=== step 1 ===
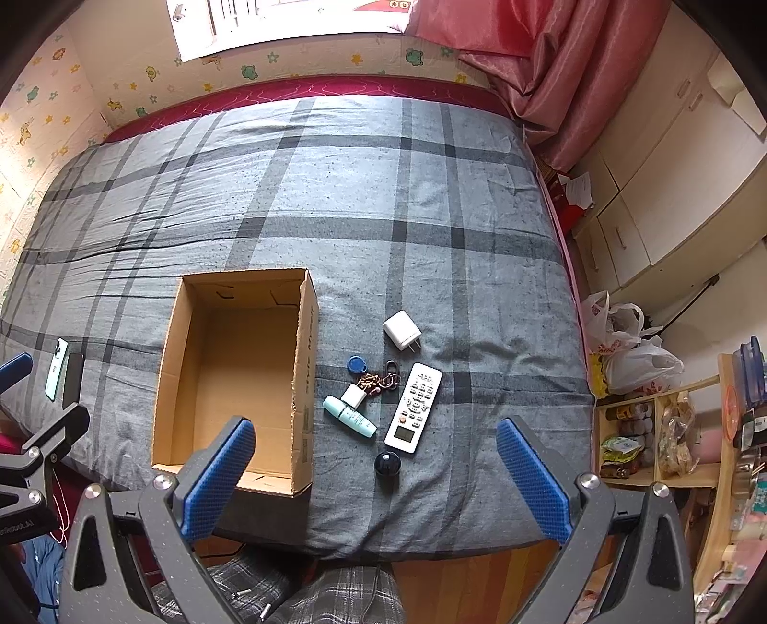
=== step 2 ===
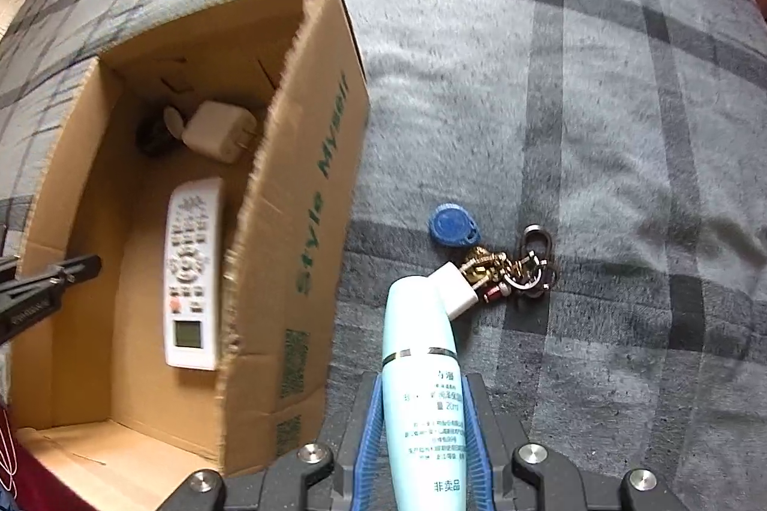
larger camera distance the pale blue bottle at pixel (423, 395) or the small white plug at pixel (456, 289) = small white plug
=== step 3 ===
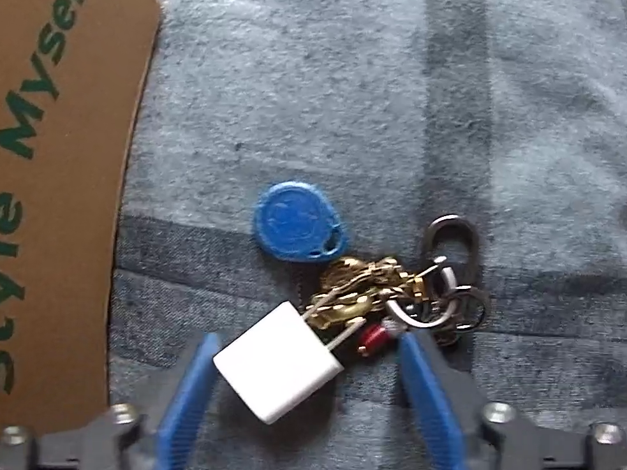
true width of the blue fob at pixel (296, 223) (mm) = 30
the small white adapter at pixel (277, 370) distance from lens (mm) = 111
